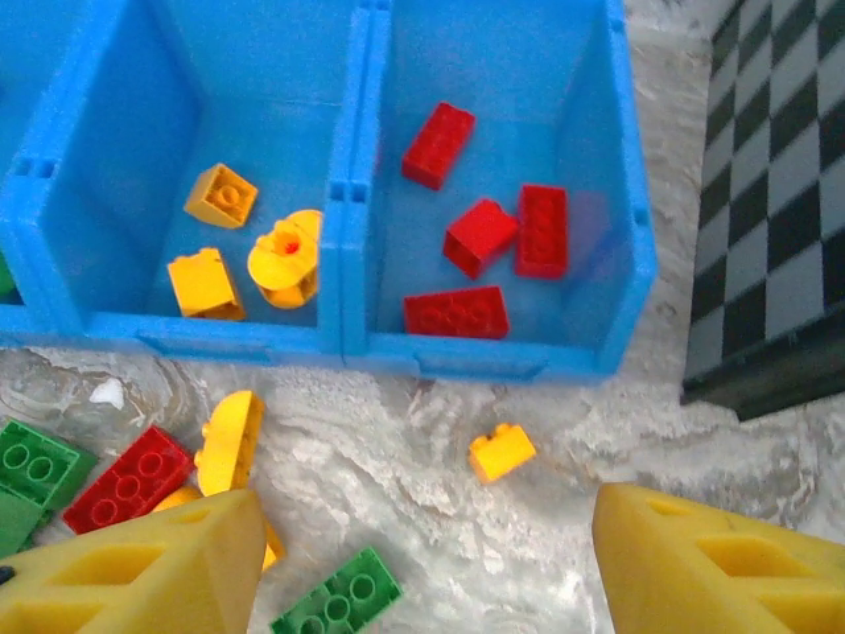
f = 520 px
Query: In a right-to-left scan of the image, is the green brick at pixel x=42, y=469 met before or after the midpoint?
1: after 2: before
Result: 1
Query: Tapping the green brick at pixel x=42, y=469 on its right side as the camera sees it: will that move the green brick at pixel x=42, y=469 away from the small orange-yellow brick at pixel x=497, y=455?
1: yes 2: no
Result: 1
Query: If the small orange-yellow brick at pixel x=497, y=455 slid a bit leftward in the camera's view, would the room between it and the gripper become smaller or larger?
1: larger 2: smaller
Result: 2
